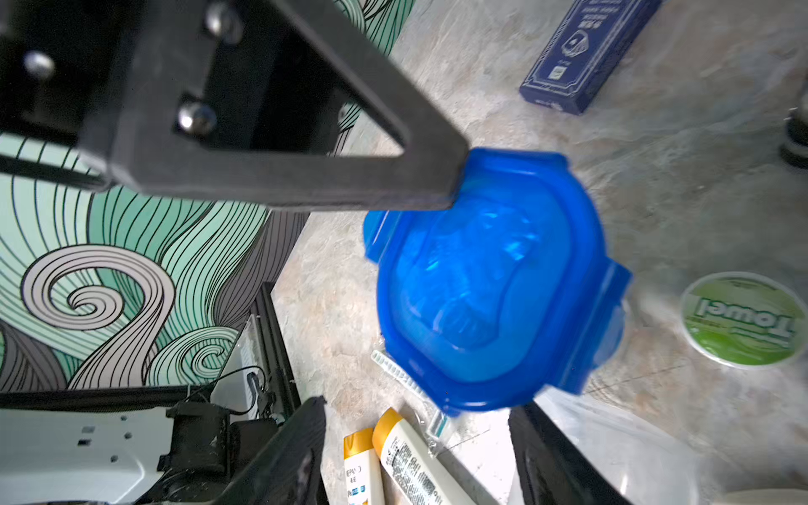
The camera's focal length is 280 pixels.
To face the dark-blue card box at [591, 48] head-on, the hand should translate 142mm to the right and 121mm up.
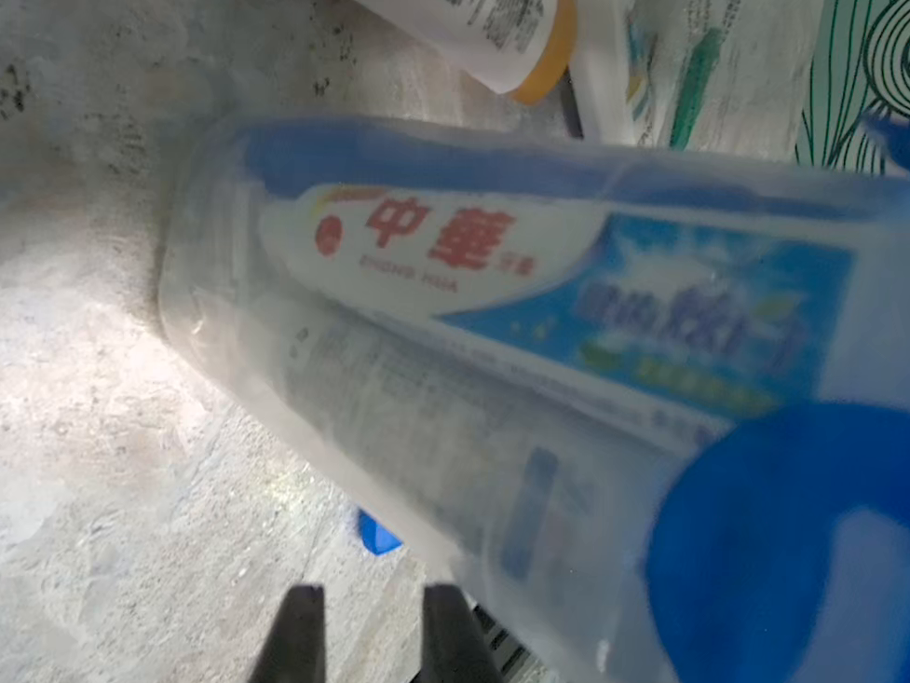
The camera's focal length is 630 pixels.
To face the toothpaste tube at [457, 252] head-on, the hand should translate 12mm to the right and 49mm up.
